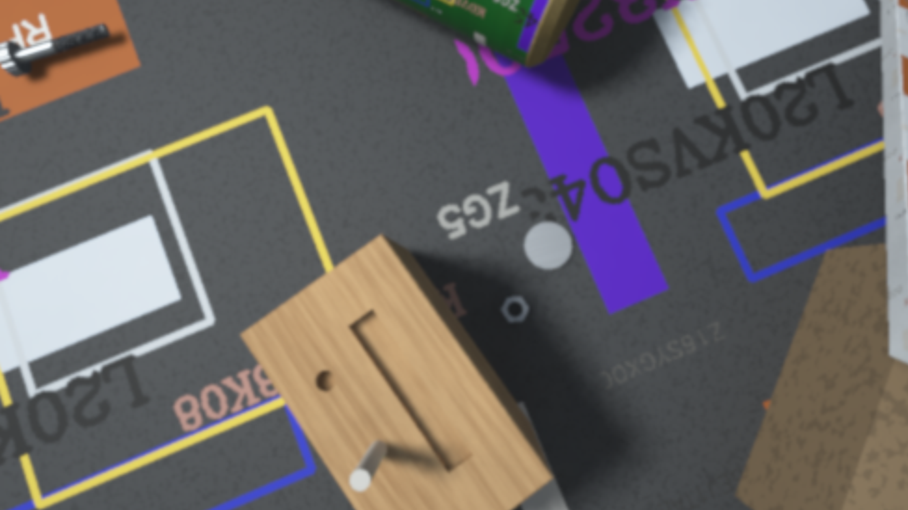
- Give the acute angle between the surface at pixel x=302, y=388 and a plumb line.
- 90°
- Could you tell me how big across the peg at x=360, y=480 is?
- 0.5 cm
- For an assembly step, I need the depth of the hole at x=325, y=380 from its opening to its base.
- 0.4 cm
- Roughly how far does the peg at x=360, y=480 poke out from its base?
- 2.9 cm
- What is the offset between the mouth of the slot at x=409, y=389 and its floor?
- 0.4 cm
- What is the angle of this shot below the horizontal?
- 86°
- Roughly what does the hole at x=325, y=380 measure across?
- 0.6 cm
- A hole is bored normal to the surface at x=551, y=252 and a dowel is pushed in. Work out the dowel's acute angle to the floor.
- 90°
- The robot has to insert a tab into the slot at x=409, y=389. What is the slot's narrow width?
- 0.9 cm
